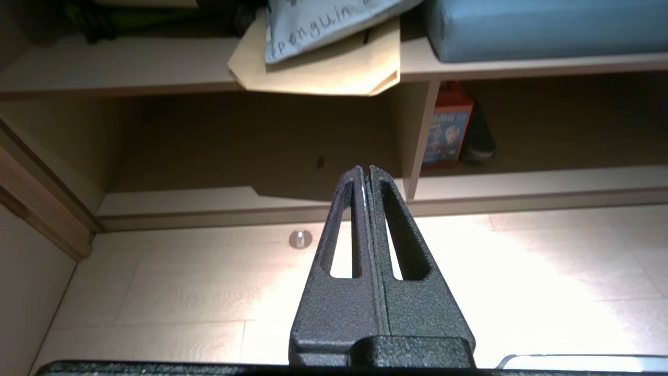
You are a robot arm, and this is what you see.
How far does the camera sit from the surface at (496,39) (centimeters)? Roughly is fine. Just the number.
56
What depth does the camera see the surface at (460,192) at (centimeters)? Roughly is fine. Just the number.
85
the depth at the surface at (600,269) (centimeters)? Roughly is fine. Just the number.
79
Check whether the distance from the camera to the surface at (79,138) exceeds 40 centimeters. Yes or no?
Yes
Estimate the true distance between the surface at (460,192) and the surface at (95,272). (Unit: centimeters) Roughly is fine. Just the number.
92
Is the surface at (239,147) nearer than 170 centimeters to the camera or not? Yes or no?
Yes
